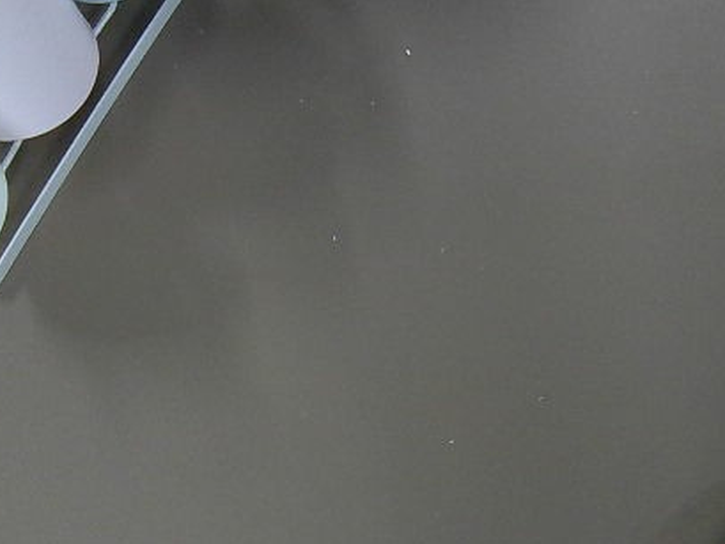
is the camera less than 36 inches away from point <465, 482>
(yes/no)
yes
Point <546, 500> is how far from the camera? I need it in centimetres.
44.5 centimetres
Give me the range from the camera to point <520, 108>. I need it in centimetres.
46.6 centimetres
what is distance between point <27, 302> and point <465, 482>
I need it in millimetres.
258 millimetres
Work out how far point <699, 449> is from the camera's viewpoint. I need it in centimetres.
45.0 centimetres
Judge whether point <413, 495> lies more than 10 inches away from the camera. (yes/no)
yes
